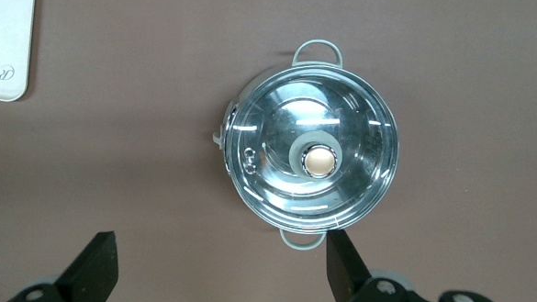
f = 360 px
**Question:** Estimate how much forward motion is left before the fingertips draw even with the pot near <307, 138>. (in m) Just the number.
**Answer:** 0.298

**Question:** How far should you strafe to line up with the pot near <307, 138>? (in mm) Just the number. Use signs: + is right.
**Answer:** 95

